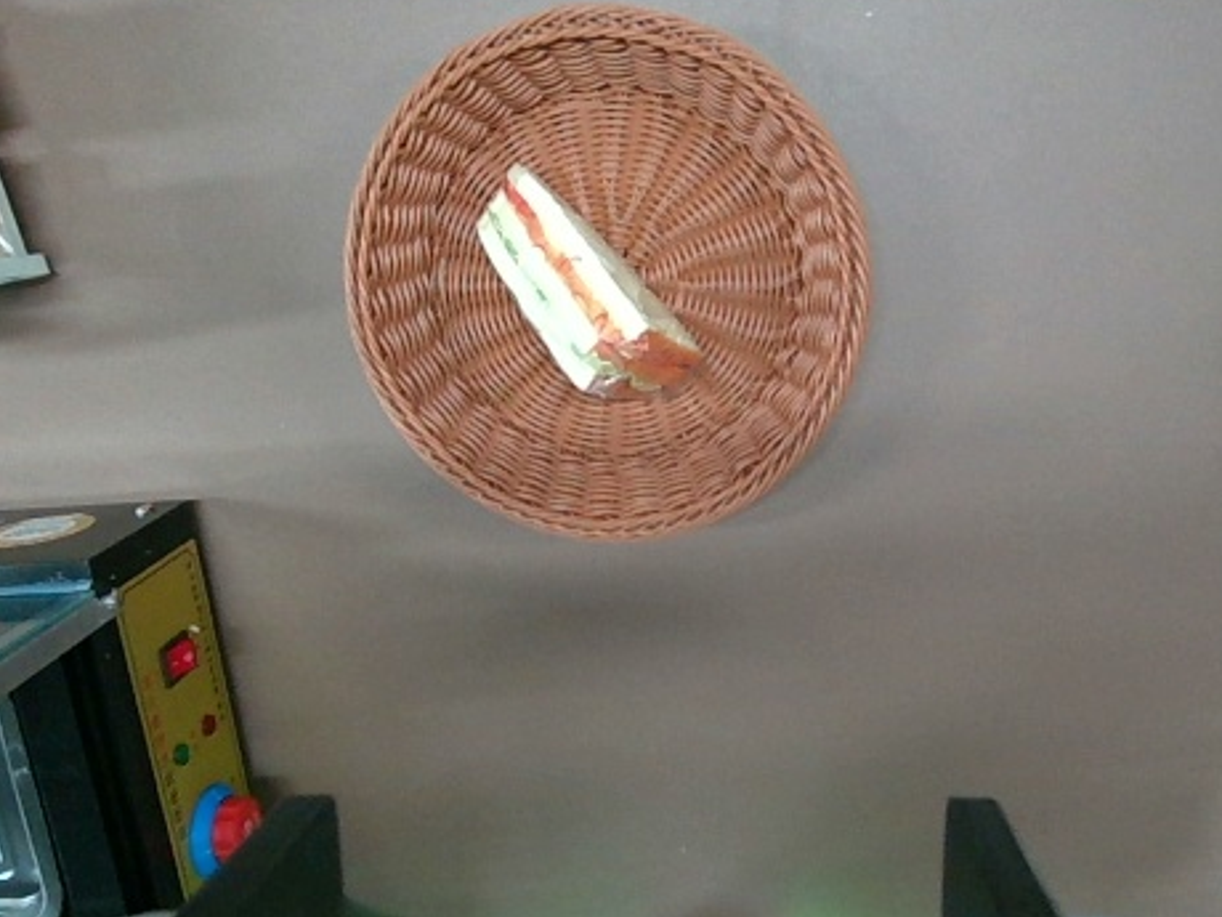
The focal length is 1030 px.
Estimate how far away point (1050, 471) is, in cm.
66.3
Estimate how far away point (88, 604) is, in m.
0.54
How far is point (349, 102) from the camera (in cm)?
59.8
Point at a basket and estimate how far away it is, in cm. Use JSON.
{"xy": [676, 139], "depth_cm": 59.1}
